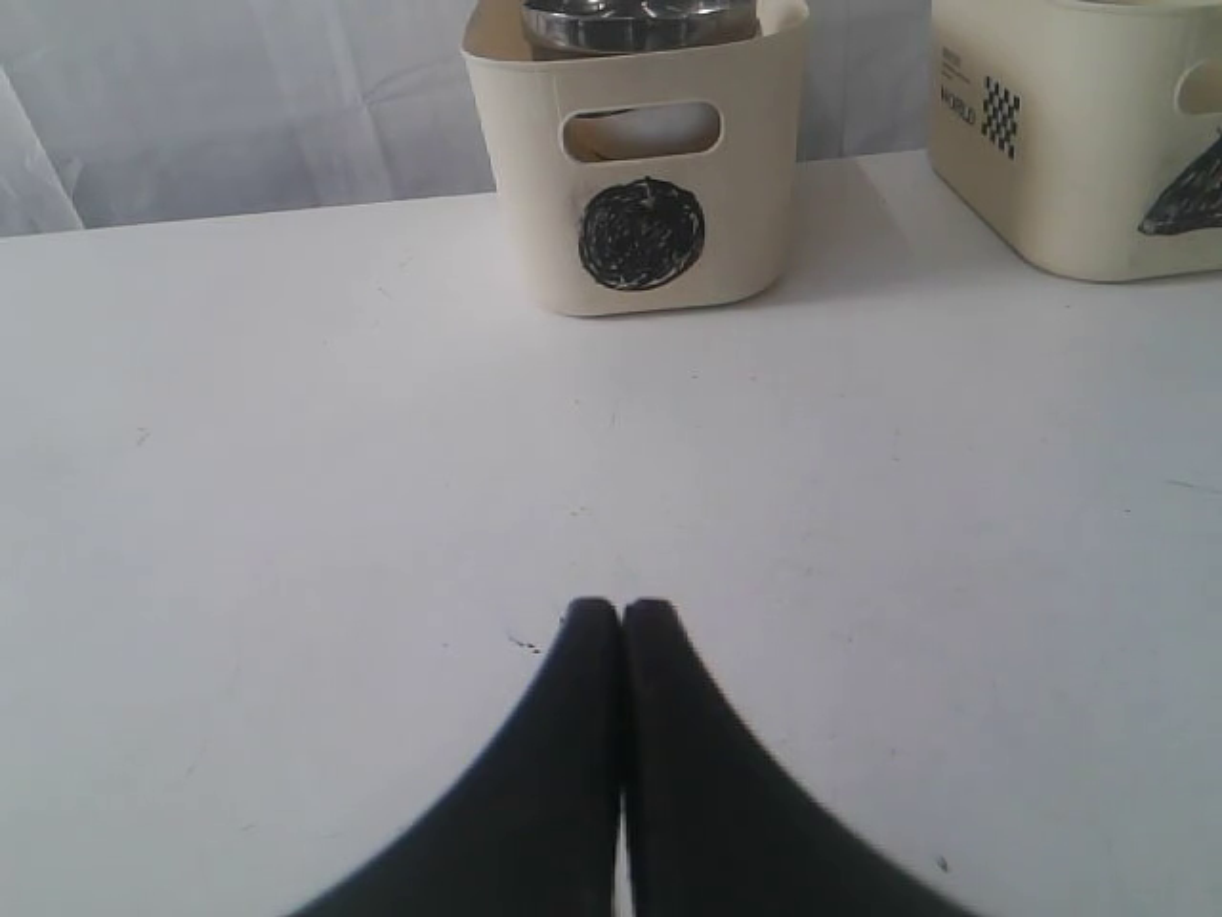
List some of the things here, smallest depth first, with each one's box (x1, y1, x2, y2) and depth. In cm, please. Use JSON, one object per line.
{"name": "beige plastic storage bin", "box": [930, 0, 1222, 281], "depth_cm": 45.8}
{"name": "beige plastic storage bin", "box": [464, 0, 808, 315], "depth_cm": 48.9}

